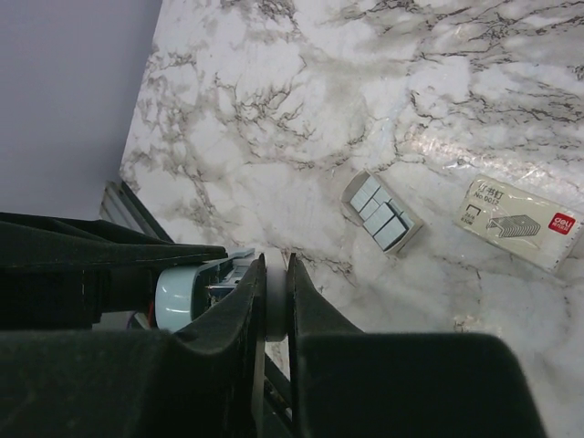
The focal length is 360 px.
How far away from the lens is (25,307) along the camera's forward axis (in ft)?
0.485

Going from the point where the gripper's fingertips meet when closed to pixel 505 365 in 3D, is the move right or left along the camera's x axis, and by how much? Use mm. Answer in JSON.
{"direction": "right", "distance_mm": 25}

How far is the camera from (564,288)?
0.176 m

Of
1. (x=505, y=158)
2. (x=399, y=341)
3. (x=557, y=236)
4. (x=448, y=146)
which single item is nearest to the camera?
(x=399, y=341)

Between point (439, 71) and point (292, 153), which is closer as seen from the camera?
point (439, 71)

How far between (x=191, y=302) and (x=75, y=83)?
0.609 metres

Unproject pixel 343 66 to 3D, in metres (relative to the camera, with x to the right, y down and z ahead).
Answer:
(0.040, -0.126, 0.291)

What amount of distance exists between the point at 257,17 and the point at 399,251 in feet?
0.983

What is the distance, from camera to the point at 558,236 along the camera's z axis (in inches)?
6.53

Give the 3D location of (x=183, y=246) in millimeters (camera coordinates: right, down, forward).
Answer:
(-42, 10, 137)

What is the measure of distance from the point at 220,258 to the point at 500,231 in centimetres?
14.2

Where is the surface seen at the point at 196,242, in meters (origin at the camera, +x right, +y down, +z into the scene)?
(-0.118, 0.026, 0.431)

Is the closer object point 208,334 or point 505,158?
point 208,334

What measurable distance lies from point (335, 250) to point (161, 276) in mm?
166

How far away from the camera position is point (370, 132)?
0.876ft

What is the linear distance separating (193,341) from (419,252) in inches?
7.46

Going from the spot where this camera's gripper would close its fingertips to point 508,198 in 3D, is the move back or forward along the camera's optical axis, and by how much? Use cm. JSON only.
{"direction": "forward", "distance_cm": 3.3}

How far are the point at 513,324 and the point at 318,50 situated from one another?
258mm

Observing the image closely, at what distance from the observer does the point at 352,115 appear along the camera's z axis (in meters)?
0.281

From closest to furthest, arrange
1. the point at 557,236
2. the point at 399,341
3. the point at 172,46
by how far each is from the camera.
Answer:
the point at 399,341
the point at 557,236
the point at 172,46

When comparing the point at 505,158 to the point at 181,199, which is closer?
the point at 505,158

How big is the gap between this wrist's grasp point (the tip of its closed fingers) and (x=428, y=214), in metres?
0.124

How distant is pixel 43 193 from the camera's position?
0.624 m

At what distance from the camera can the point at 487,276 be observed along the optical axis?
7.91 inches

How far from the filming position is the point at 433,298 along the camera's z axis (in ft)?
0.728

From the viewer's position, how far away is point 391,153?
9.94 inches

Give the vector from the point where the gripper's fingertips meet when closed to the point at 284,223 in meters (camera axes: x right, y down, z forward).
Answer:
(-0.003, -0.018, 0.176)
